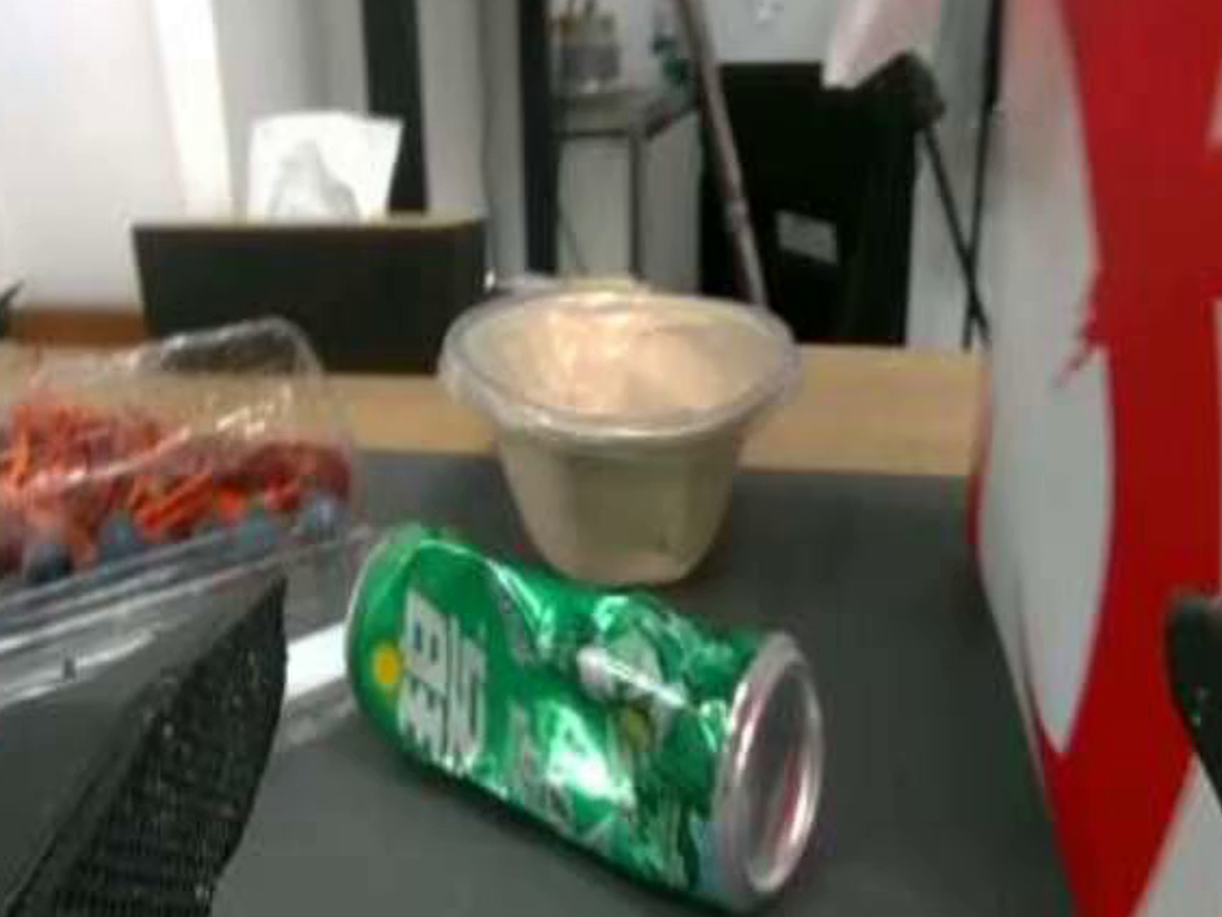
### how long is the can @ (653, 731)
16.1 cm

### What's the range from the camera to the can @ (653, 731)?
29.3 cm

